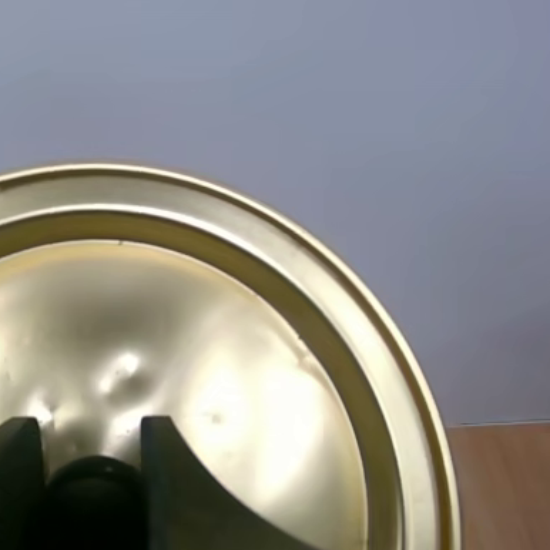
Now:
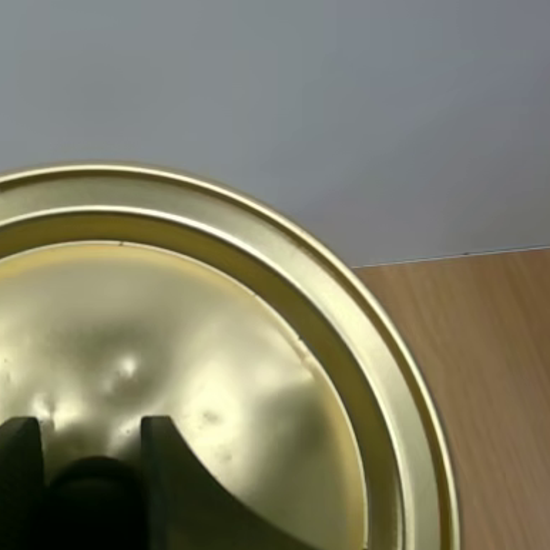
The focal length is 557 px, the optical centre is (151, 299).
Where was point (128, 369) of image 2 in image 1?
moved
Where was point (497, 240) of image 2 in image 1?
[488, 415]
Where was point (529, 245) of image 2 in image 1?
[515, 420]
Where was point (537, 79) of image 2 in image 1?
[507, 326]
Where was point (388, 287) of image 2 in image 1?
hidden
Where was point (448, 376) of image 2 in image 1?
hidden
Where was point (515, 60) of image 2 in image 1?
[489, 316]
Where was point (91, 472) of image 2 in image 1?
on the gripper
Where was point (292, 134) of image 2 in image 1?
hidden
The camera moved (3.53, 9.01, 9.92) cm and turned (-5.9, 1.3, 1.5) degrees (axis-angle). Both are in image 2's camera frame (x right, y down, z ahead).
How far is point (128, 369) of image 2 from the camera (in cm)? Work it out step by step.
Match in image 1: it moved, so can't triangulate
Estimated depth ≈ 14.4 cm
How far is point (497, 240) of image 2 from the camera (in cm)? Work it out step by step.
Match in image 1: (488, 415)
Lens distortion: too large to triangulate
Estimated depth ≈ 41.0 cm
